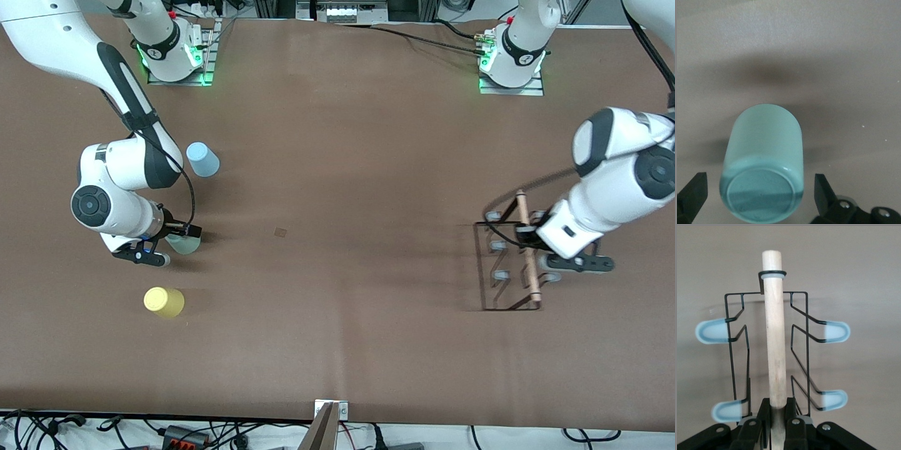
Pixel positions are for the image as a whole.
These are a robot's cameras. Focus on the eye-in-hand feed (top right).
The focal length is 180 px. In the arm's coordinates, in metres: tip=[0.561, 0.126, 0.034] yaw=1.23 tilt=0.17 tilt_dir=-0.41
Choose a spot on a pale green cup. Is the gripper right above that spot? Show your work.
Pale green cup: pixel (763, 174)
Going straight down, the gripper lands at: (762, 178)
Gap right in the image ~ 0.003 m
Gap up in the image ~ 0.035 m
Image right, in the arm's axes = (cos(yaw), sin(yaw)) = (cos(1.23), sin(1.23)) = (0.334, 0.942)
Image up, in the arm's axes = (-sin(yaw), cos(yaw)) = (-0.942, 0.334)
Move = gap right * image right + gap up * image up = 0.003 * (0.334, 0.942) + 0.035 * (-0.942, 0.334) = (-0.032, 0.015) m
Target = tip + move = (0.561, 0.126) + (-0.032, 0.015) = (0.529, 0.141) m
Distance to move = sqrt((-0.032)**2 + 0.015**2) = 0.035 m
Lined up (within 0.02 m)? 0.035 >= 0.02, so no
